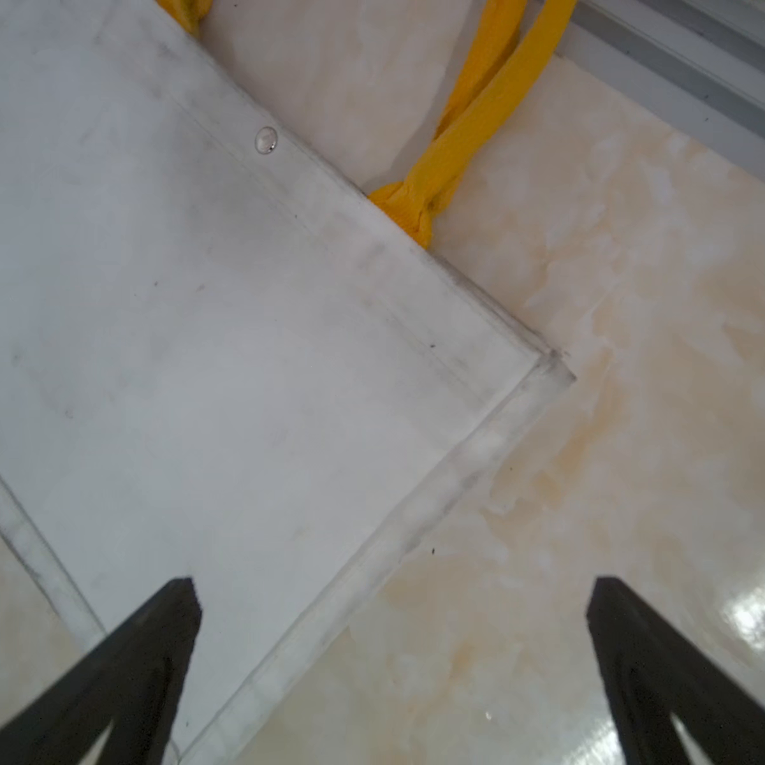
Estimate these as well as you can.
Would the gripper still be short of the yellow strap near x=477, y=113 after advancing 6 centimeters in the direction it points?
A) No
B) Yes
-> B
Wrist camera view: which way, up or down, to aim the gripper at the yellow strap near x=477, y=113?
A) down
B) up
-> B
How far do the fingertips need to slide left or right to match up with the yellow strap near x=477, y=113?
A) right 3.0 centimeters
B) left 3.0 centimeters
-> A
